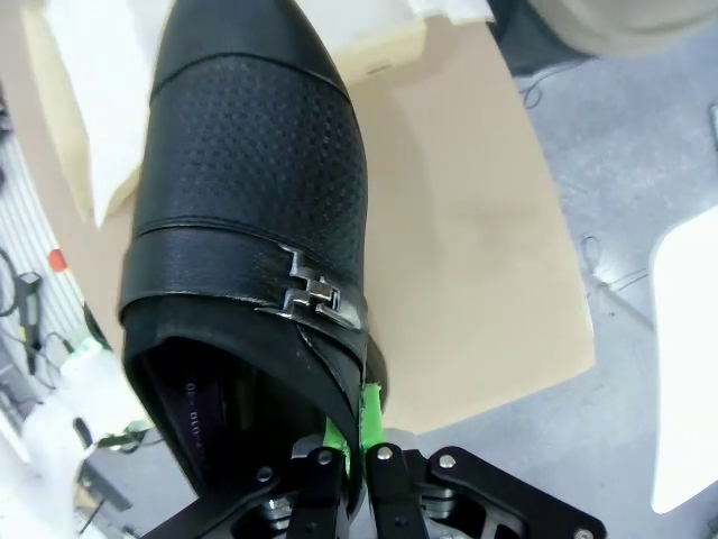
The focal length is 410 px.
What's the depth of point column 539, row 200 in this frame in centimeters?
39
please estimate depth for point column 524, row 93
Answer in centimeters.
112
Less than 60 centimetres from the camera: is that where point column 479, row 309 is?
yes
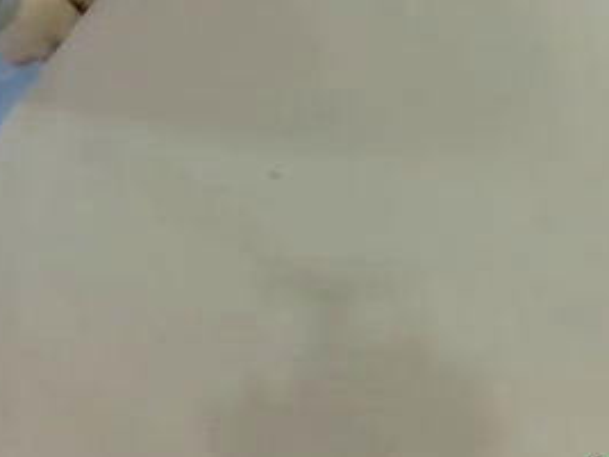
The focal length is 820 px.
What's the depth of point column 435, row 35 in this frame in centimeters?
55
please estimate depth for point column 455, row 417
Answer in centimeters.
51
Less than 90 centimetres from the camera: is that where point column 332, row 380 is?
yes
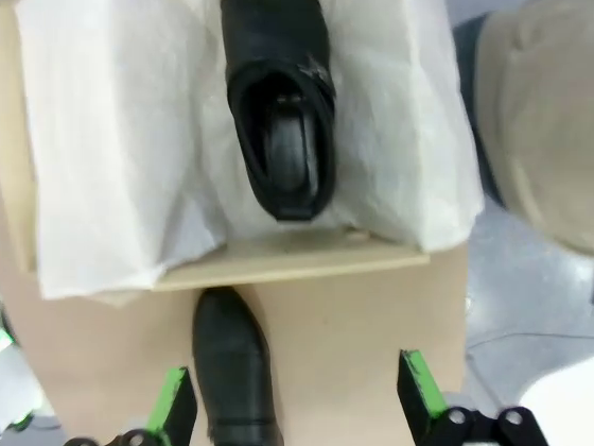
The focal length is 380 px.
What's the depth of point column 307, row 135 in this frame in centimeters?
27
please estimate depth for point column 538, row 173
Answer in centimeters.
36
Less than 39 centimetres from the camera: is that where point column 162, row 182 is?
yes
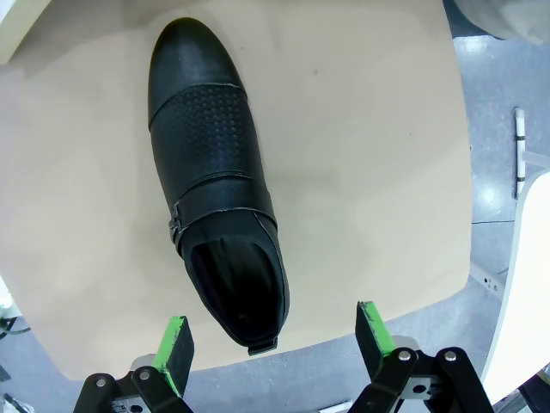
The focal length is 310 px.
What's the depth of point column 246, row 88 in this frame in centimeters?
26
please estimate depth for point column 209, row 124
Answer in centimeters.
21
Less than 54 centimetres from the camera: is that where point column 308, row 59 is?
yes
